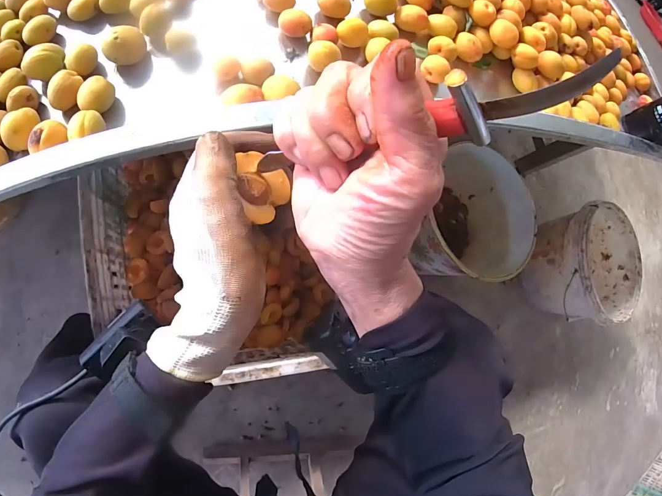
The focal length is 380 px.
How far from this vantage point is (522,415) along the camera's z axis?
2.717 ft

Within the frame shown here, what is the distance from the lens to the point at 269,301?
1.830 ft

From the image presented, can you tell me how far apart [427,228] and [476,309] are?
14.73 inches

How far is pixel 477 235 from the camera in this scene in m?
0.74

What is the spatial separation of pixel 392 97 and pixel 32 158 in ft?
0.98

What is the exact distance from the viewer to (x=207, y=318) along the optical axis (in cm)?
20.4

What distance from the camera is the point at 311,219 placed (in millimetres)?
197

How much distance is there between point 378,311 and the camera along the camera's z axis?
0.676ft

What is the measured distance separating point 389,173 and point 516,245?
56.2 centimetres

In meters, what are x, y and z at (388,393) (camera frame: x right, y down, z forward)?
(0.040, 0.091, 0.230)

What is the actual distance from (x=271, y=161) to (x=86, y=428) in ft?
0.72

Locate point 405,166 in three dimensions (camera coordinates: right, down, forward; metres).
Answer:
(0.031, -0.034, 0.152)

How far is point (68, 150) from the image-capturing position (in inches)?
10.10

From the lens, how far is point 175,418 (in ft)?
0.69

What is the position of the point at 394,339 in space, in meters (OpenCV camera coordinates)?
(0.038, 0.052, 0.213)

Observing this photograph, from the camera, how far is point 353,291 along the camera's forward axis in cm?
20.4
